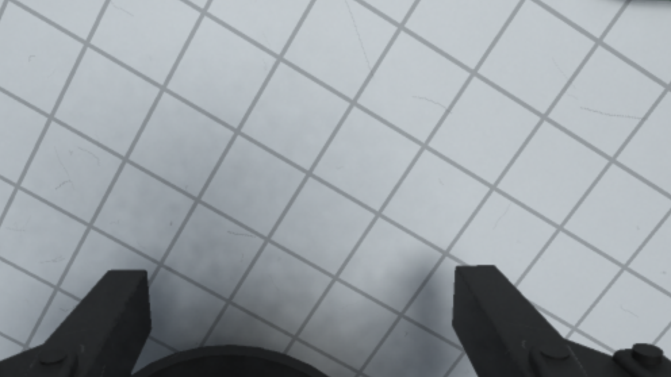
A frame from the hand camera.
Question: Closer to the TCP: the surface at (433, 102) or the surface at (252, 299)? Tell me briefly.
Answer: Looks like the surface at (252, 299).

